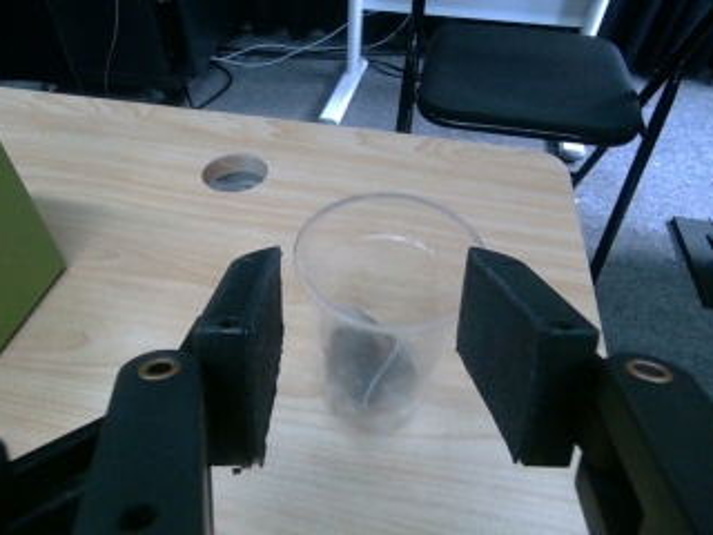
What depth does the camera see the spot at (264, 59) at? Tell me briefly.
1912 millimetres from the camera.
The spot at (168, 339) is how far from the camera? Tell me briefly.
It's 256 millimetres away.
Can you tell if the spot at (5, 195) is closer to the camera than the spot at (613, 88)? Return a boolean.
true
